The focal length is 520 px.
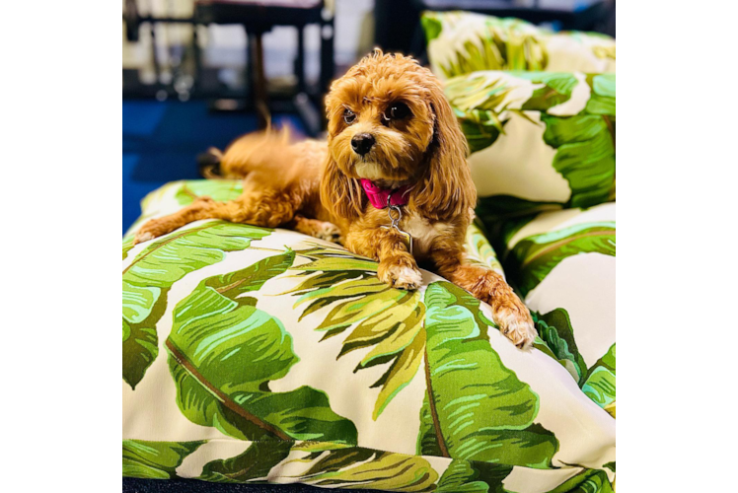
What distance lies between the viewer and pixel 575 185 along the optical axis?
122cm

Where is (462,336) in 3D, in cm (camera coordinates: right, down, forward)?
(13, 12, 72)

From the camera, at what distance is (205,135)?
3.04 meters

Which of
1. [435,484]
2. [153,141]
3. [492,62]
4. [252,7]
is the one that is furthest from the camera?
[153,141]

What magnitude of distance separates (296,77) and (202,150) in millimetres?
852

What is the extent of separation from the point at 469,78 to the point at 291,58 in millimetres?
2245

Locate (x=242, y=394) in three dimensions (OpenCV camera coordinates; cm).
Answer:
(-17, 20, 70)

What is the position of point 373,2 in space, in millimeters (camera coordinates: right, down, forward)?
(19, -1061, 2266)

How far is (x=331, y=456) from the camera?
70 centimetres

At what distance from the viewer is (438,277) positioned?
2.78ft

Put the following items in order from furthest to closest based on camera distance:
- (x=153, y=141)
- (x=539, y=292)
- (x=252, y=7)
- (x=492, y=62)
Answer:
(x=153, y=141), (x=252, y=7), (x=492, y=62), (x=539, y=292)

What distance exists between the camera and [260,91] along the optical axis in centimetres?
277

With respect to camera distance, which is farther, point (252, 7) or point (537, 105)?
point (252, 7)

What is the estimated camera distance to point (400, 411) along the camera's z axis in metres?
0.68

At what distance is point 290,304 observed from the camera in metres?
0.74

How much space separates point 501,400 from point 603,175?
745 millimetres

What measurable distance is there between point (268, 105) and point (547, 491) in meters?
2.77

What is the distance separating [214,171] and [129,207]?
33.2 inches

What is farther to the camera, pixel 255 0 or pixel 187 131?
pixel 187 131

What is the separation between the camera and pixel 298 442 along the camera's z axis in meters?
0.70

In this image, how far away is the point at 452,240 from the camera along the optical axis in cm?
85

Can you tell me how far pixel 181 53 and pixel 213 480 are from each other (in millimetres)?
3343
